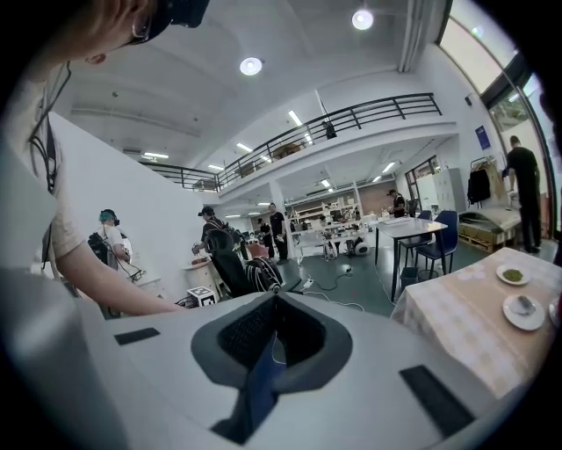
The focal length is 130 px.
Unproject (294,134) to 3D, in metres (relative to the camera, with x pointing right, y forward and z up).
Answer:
(0.542, 3.595, 2.903)

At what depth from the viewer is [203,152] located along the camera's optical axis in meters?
5.152

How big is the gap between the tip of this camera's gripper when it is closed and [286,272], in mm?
2934

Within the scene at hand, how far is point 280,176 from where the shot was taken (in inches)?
140.07

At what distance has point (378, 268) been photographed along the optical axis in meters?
1.838

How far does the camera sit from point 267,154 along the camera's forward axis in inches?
151.66

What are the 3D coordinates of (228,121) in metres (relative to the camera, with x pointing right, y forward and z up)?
(-1.775, 3.935, 3.881)

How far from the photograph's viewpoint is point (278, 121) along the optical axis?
14.475 ft

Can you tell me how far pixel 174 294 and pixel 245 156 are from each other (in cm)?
448.3

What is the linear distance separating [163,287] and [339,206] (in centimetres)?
399.3

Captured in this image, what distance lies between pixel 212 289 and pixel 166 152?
652.2 cm

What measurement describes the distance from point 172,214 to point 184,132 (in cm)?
438.2

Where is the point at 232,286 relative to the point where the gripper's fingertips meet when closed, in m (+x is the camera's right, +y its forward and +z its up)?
(-0.322, 0.792, -0.377)

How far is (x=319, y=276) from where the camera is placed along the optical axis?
2261 mm

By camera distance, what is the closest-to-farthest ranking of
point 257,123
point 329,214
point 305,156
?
point 305,156
point 329,214
point 257,123

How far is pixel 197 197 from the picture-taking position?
259.2 centimetres

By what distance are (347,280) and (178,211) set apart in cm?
311.8

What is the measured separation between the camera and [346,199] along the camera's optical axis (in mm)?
3255

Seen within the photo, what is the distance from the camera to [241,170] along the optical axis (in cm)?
442.4

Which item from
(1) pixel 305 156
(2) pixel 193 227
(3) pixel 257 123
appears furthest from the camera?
(3) pixel 257 123

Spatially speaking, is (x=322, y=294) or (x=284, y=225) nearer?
(x=322, y=294)

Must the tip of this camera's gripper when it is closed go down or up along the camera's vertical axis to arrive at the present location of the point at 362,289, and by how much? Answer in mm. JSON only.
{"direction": "down", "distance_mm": 770}

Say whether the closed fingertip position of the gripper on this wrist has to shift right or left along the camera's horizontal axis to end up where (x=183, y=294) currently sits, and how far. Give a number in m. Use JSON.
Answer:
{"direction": "left", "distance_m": 1.520}

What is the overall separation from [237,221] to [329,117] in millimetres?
5000

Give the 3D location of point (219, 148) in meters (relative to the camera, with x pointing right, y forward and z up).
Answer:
(-2.650, 5.246, 3.586)

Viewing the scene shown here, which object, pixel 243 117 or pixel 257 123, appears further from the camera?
pixel 257 123

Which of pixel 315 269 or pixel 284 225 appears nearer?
pixel 315 269
